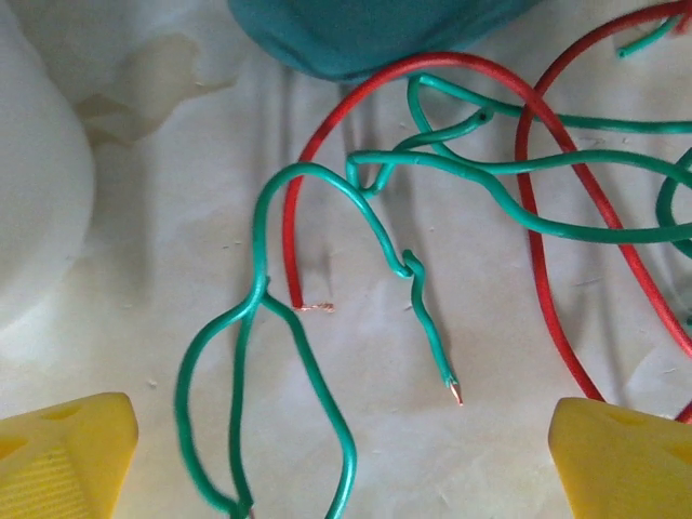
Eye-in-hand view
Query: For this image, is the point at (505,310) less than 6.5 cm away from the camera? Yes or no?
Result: no
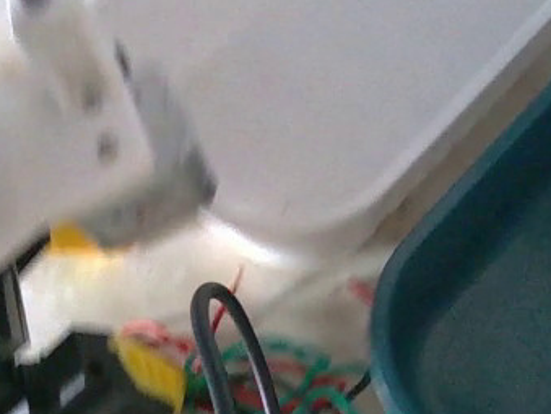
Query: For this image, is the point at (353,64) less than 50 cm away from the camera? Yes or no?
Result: yes
